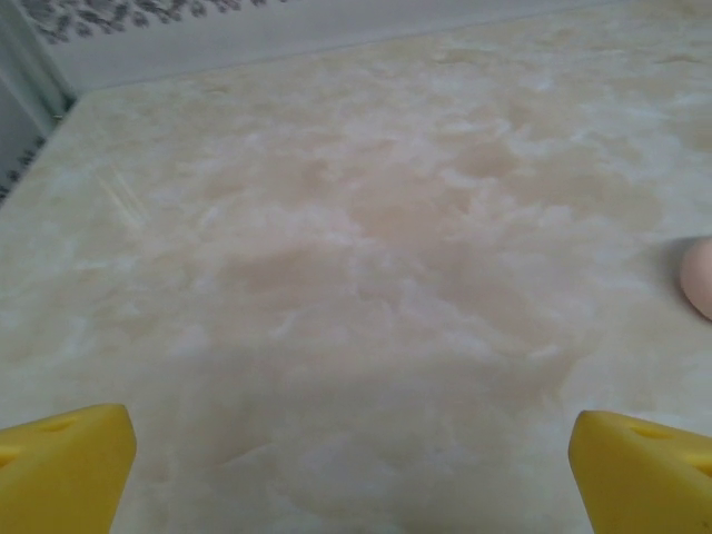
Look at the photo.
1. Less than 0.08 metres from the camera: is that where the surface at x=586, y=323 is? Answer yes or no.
No
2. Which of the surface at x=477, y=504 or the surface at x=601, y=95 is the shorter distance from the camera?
The surface at x=477, y=504
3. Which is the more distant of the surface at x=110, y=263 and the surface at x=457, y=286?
The surface at x=110, y=263
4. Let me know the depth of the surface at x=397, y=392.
Approx. 0.184 metres
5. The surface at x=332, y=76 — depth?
Approx. 0.377 metres
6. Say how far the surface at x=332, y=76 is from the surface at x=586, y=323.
Approx. 0.292 metres
